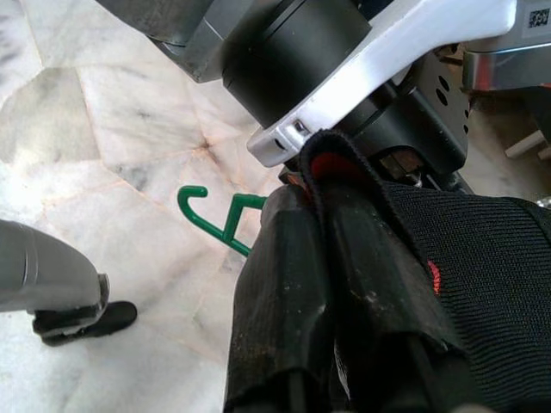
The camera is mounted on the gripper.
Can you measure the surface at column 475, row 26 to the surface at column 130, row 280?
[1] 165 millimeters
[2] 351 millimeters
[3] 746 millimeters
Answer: 3
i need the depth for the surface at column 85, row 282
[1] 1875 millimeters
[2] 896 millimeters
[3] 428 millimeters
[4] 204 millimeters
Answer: 3
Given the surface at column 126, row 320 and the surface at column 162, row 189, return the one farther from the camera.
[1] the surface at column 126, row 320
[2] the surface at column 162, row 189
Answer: 2
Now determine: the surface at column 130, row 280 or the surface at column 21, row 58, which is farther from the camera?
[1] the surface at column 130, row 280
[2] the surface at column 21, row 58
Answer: 2
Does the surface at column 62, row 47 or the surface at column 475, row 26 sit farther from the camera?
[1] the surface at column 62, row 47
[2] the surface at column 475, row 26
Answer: 1
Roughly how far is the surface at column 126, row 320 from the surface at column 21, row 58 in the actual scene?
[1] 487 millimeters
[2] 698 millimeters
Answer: 2
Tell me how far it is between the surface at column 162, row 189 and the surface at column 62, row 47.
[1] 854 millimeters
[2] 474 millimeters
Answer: 2
